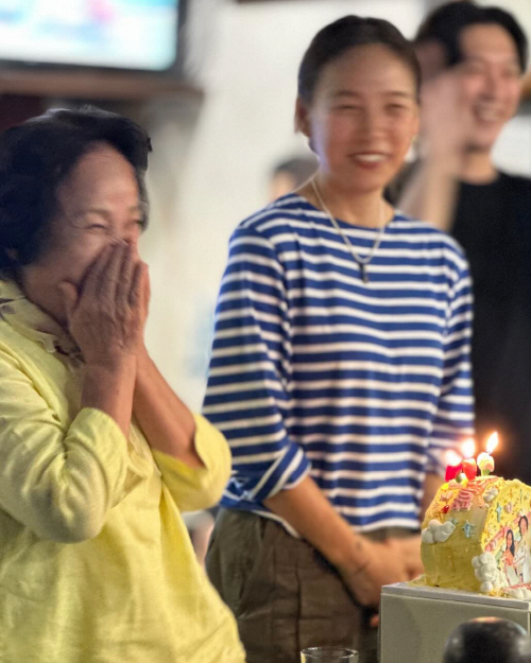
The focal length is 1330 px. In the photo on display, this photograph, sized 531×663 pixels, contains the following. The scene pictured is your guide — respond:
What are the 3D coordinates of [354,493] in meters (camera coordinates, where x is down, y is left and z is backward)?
(0.25, -0.14, -2.04)

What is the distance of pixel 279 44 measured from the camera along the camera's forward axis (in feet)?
15.0

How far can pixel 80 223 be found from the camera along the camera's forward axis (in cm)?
161

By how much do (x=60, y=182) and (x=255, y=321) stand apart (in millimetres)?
493

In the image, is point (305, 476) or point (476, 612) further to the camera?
point (305, 476)

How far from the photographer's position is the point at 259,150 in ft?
15.1

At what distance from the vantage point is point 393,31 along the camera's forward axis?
211 cm

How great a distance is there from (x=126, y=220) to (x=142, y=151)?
99mm

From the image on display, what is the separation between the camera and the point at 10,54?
4.08 metres

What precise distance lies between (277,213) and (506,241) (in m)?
0.75

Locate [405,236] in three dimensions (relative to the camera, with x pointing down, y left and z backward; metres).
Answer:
(-0.15, -0.23, -2.14)

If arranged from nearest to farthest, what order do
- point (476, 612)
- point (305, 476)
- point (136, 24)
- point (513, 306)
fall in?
point (476, 612)
point (305, 476)
point (513, 306)
point (136, 24)

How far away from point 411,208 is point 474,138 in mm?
184

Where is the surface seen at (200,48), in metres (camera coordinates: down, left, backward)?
(-0.99, 0.23, -4.64)

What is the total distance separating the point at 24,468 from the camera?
4.81ft

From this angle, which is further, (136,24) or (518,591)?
(136,24)

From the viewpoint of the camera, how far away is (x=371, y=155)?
207 cm

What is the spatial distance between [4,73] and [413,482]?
248 cm

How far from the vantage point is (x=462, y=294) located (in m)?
2.19

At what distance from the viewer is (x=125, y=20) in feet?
14.2

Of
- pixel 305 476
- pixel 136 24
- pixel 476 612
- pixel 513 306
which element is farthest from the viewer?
pixel 136 24

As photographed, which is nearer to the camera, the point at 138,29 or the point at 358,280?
the point at 358,280

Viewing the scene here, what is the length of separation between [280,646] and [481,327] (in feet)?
2.87
